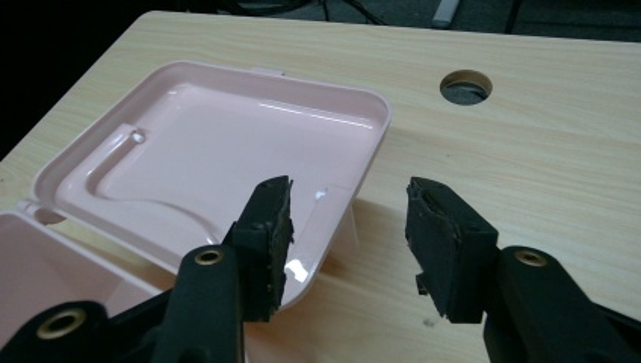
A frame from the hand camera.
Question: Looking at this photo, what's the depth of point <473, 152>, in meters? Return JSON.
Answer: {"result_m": 0.294}

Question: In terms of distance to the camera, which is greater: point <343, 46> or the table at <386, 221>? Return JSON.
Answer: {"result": "point <343, 46>"}

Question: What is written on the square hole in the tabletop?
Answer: The hole in the tabletop is round, not square, and no writing is visible on it.

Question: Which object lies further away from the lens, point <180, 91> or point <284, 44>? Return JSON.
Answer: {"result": "point <284, 44>"}

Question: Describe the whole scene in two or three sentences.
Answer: An open, glossy pale pink plastic container rests on a light wood-grain table with a round hole in its top. Two dark gripper fingers reach in from the bottom of the view. Beyond the far edge of the table, some cables can be seen in a dim area.

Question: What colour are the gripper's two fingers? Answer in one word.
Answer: Black

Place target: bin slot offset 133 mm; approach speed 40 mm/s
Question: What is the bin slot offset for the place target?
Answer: 133 mm

